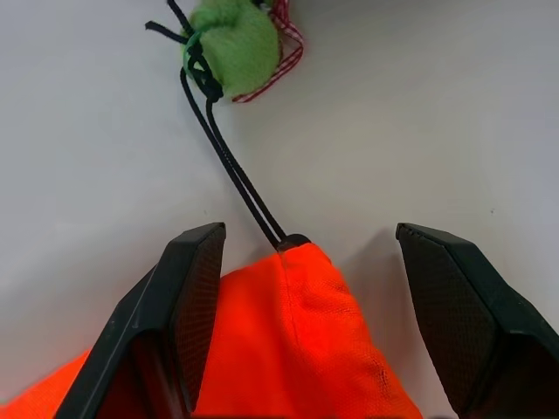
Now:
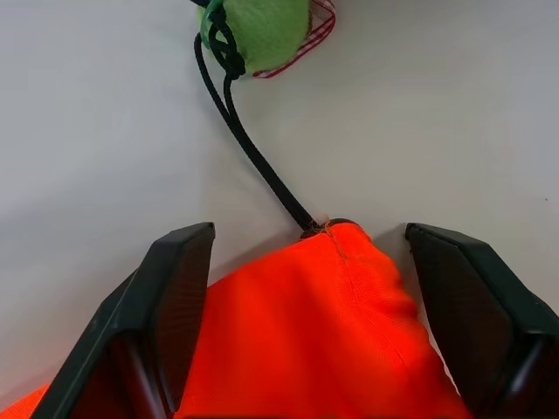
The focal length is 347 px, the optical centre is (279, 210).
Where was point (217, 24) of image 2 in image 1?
[195, 56]
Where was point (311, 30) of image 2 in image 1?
[283, 59]
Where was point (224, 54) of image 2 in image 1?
[203, 80]
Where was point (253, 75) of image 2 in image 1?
[233, 100]
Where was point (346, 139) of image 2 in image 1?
[316, 149]
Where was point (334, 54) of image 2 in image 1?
[304, 78]
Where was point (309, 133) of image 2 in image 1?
[283, 147]
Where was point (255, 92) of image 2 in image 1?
[236, 116]
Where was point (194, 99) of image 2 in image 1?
[183, 127]
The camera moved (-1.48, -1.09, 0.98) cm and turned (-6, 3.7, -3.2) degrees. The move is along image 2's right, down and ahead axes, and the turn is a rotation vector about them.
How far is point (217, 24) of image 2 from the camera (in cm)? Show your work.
Same point in image 1: (195, 56)
Lens distortion: small
With the camera's turn undone = (195, 56) rotated by (6, -3.7, 3.2) degrees = (176, 1)
Disparity in x = 176 − 217 = -41 px
Pixels from centre = 176 − 279 = -103 px
Depth = (focal length × move right − pixels from centre × move ahead) ÷ disparity = (347 × (-1.48) − (-103) × 0.98) ÷ (-41) = (-513.56 − (-100.94)) ÷ (-41) = -412.62 ÷ (-41) = 10.1 cm
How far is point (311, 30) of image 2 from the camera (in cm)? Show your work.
Same point in image 1: (283, 59)
Lens distortion: small
With the camera's turn undone = (283, 59) rotated by (6, -3.7, 3.2) degrees = (270, 13)
Disparity in x = 270 − 311 = -41 px
Pixels from centre = 270 − 279 = -9 px
Depth = (focal length × move right − pixels from centre × move ahead) ÷ disparity = (347 × (-1.48) − (-9) × 0.98) ÷ (-41) = (-513.56 − (-8.82)) ÷ (-41) = -504.74 ÷ (-41) = 12.3 cm
